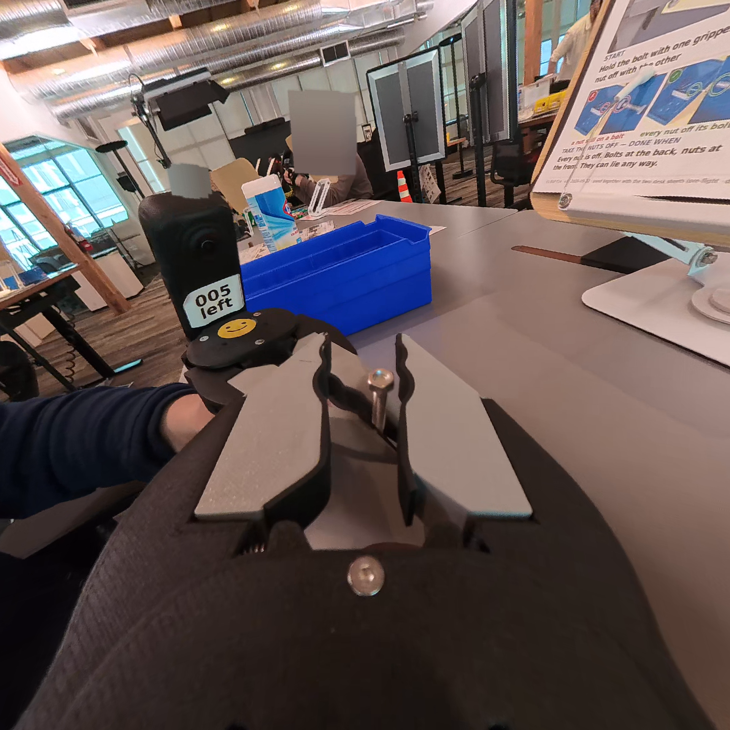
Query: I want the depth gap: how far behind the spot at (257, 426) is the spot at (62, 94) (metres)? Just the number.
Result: 3.97
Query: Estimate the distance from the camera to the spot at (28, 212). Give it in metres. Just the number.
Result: 4.33
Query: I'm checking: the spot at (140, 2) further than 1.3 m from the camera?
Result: Yes.
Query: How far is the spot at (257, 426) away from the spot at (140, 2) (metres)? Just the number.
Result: 4.84
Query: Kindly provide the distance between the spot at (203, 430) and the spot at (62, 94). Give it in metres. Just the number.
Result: 6.65
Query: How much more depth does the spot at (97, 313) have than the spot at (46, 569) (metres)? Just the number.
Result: 4.48
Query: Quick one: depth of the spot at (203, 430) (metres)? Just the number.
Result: 0.08
